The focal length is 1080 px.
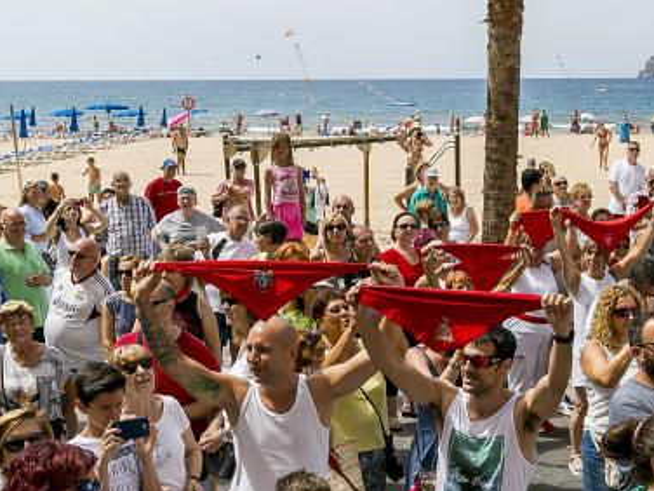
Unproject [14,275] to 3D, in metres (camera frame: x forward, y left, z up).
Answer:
(9.94, 2.69, -0.29)

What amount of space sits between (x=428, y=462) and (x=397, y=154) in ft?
123

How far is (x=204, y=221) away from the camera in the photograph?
472 inches

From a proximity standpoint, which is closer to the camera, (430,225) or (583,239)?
(583,239)

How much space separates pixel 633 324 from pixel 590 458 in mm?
1153

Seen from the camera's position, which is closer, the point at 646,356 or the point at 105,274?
the point at 646,356

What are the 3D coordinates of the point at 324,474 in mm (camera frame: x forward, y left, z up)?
(5103, 12, -1089)

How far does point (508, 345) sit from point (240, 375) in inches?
57.8

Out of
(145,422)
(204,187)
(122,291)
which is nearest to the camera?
(145,422)

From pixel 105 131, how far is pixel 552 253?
214 ft

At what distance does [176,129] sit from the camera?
35006 millimetres

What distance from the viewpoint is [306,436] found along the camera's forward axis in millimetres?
5040

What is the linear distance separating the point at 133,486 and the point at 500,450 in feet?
5.69

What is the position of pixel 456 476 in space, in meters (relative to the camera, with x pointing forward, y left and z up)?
(4.81, -0.59, -1.05)

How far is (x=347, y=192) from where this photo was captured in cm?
3182

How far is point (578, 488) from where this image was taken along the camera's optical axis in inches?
342

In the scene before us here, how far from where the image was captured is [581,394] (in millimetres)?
7994

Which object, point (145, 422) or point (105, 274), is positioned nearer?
point (145, 422)

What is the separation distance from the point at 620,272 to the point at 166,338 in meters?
4.49

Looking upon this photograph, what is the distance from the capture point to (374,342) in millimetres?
5017

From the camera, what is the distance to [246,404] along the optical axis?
5.18 m

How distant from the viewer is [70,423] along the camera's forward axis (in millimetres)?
7336

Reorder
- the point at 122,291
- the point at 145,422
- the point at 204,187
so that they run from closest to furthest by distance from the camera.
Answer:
the point at 145,422 < the point at 122,291 < the point at 204,187
